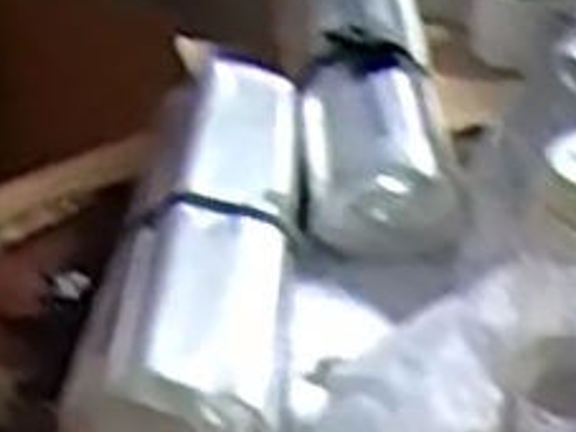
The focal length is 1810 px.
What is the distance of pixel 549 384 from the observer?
2.461ft

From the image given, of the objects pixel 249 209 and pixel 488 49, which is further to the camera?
pixel 488 49

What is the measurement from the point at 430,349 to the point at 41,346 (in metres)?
0.189

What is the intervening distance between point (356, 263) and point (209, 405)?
0.744 feet

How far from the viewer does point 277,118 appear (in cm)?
101.0

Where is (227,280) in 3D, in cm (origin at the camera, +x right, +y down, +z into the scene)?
(-2.8, 3.0, 85.3)

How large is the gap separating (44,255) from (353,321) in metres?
0.171

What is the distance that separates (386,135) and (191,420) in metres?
0.243

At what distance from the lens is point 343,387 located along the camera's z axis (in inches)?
32.57

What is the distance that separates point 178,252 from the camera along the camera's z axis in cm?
85.4

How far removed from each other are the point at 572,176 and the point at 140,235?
0.281 metres

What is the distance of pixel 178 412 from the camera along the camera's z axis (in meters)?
0.761

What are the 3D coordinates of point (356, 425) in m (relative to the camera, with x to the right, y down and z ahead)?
(0.031, 0.093, 0.815)

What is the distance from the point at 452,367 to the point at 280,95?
0.870ft

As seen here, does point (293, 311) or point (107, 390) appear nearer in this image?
point (107, 390)

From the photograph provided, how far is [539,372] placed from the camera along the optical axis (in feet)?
2.463

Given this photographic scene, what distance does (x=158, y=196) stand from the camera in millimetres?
907

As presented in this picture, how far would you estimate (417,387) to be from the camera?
797mm

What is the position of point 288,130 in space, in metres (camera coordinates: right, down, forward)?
(0.000, -0.048, 1.010)

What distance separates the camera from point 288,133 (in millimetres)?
1007

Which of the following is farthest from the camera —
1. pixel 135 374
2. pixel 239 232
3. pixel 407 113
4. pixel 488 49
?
pixel 488 49

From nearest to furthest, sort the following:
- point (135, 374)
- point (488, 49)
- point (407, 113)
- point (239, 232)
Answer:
point (135, 374)
point (239, 232)
point (407, 113)
point (488, 49)

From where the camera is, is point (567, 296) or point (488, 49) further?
point (488, 49)
